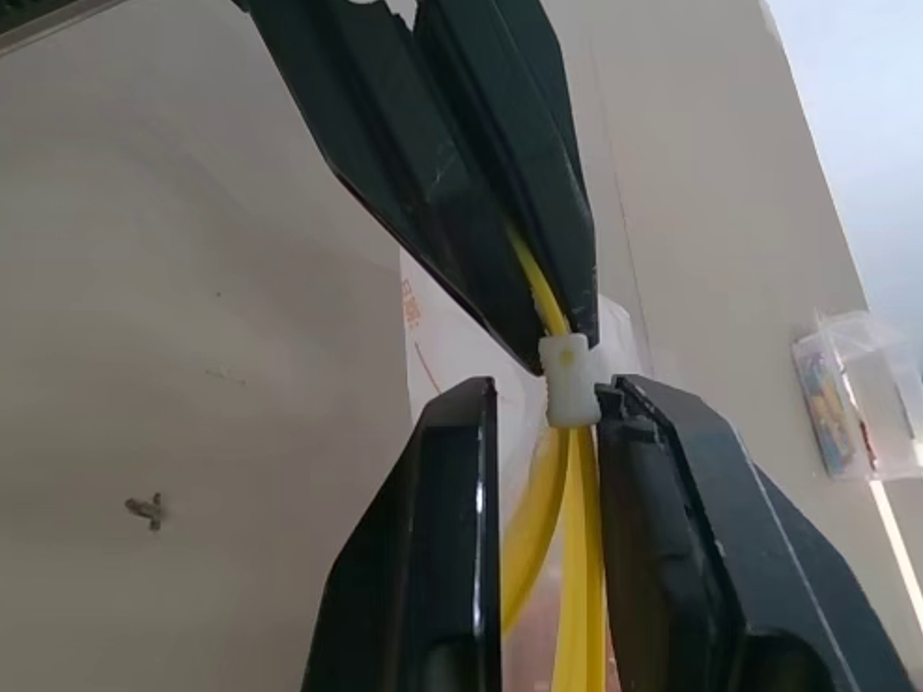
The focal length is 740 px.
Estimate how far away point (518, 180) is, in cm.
9.6
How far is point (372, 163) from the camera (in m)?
0.097
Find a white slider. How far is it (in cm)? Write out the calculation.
Position in the image: (567, 378)
Endpoints: (565, 335), (575, 426)
Size in the image = sqrt((575 - 565)^2 + (426 - 335)^2) = 92 px
True size: about 1.1 cm
Depth = focal length * true size / size in the image = 740 * 1.1 / 92 = 8.8 cm
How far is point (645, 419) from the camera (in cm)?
8.2
